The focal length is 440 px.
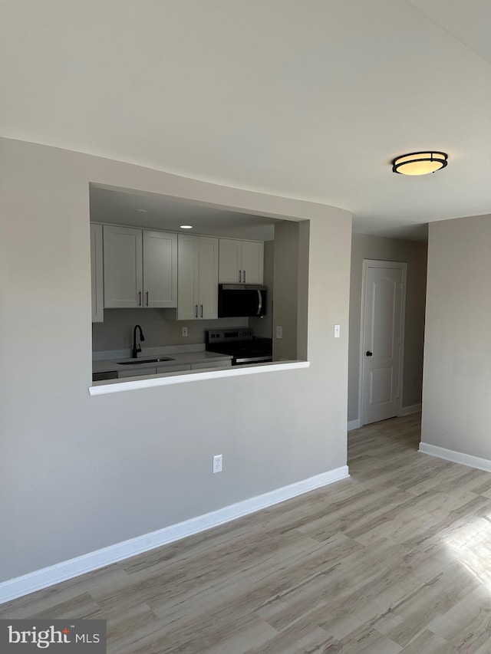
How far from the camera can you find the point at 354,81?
1.55 m

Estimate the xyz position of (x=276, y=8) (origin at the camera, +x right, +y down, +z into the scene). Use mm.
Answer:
(82, -843, 1172)

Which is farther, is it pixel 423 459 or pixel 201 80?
pixel 423 459

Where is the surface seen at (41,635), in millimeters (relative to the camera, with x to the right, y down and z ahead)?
(-947, 1432, 2055)

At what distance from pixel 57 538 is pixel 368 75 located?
2.63m

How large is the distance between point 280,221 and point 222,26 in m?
2.76

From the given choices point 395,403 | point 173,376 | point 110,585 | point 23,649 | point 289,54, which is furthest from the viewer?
point 395,403

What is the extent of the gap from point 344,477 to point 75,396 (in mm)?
2539

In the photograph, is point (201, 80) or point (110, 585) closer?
point (201, 80)

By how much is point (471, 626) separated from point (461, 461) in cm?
238

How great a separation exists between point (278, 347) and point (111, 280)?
1775mm

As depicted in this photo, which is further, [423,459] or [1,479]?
[423,459]

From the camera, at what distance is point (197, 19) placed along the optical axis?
4.03 ft

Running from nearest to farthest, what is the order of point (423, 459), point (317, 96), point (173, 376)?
point (317, 96), point (173, 376), point (423, 459)

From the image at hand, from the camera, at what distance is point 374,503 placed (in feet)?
11.3

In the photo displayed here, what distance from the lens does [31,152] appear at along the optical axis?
2.23 m

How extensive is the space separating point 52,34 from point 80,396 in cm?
174

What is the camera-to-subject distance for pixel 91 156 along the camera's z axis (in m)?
2.42

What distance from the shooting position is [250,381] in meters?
3.27

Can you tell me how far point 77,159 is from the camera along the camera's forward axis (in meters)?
2.38

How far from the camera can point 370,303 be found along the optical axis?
17.7 ft

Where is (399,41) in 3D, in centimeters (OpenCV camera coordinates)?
(46, -85, 131)

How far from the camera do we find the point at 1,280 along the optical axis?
2.18 meters
